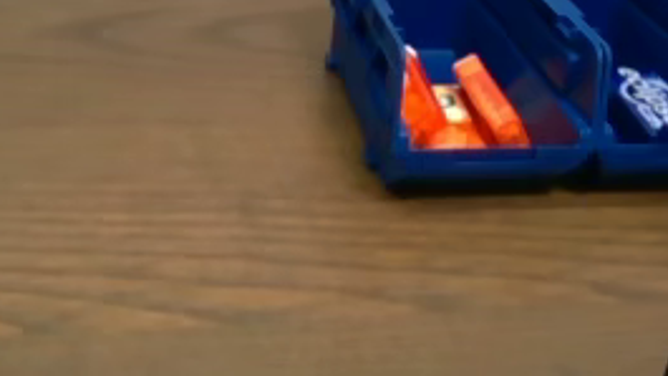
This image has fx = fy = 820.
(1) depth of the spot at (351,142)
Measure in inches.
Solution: 18 in
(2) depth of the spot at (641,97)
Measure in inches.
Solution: 18 in
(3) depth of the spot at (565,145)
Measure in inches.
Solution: 16 in
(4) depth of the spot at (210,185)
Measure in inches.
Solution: 16 in
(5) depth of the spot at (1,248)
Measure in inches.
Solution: 14 in
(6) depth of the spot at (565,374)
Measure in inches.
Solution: 13 in
